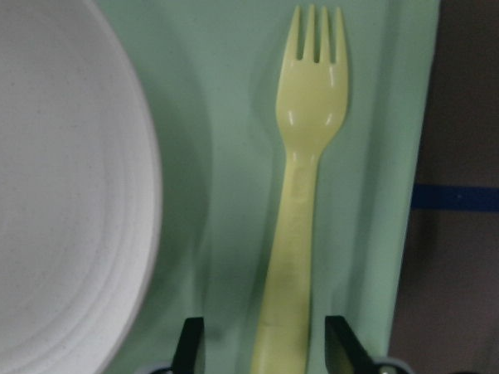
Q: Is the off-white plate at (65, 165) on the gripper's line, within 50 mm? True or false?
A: False
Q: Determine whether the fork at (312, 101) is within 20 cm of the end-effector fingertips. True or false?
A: True
